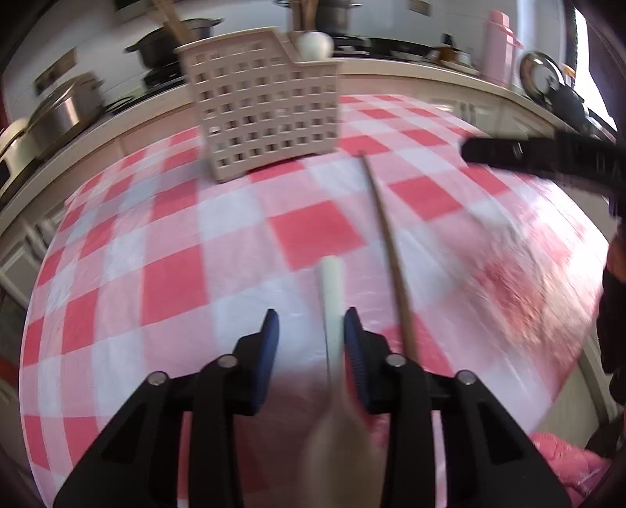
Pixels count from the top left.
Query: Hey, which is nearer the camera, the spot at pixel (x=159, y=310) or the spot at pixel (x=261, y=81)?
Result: spot at pixel (x=159, y=310)
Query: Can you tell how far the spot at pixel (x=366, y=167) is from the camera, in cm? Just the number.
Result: 22.9
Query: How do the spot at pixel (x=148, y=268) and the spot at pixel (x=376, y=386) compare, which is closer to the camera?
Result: spot at pixel (x=376, y=386)
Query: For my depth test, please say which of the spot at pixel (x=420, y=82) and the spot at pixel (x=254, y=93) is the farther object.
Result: spot at pixel (x=420, y=82)
